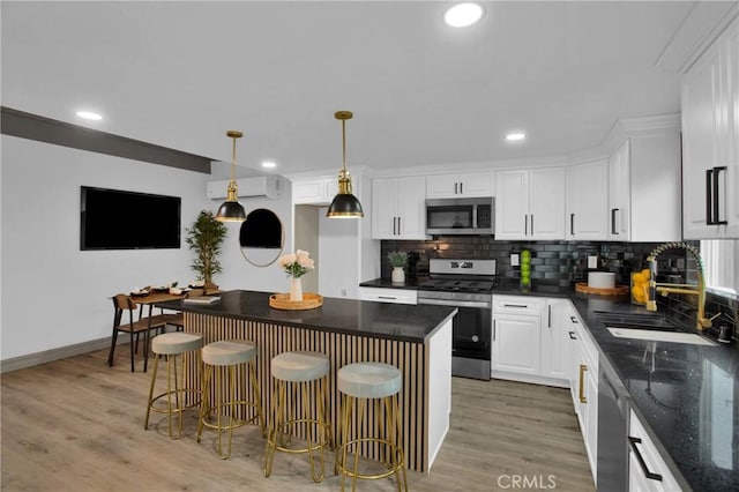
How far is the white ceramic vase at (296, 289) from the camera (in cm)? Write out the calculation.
Opposite edges: (296, 277), (296, 302)
Actual size ~ 18.7 cm
Size in the image = 302 - 277 = 25 px
Focal length ~ 370 px
Distance from the camera = focal length * actual size / size in the image = 370 * 18.7 / 25 = 276.8 cm
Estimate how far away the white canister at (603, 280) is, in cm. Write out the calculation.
Opposite edges: (587, 279), (615, 281)
Actual size ~ 27.3 cm
Size in the image = sqrt((615 - 587)**2 + (281 - 279)**2) = 28 px
Distance from the camera = focal length * actual size / size in the image = 370 * 27.3 / 28 = 360.8 cm
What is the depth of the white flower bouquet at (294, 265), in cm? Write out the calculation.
Opposite edges: (281, 268), (310, 255)
Actual size ~ 24.1 cm
Size in the image = sqrt((310 - 281)**2 + (268 - 255)**2) = 32 px
Distance from the camera = focal length * actual size / size in the image = 370 * 24.1 / 32 = 278.7 cm
